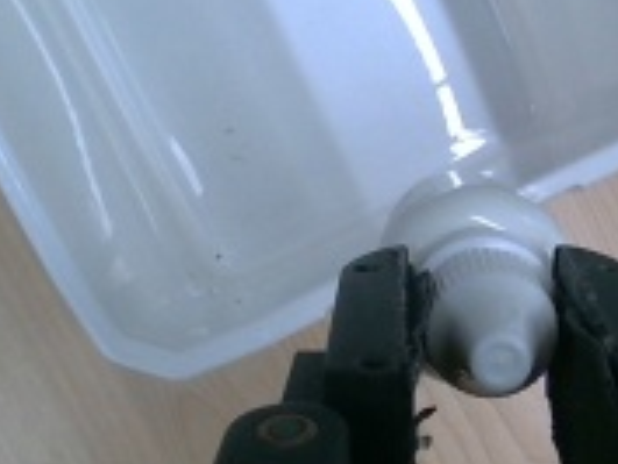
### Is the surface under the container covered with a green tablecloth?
No, the visible surface is bare and has a light wood-grain look.

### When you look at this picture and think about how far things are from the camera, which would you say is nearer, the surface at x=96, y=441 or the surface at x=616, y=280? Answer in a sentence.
The surface at x=616, y=280 is closer to the camera.

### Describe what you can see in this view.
A black gripper is holding a whitish bottle with a ridged cap and a pointed tip. Beside it is a clear plastic container with nothing but a few small dark specks visible inside. Both are above a light wood-grain surface.

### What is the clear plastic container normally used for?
It is normally used for storing or holding things.

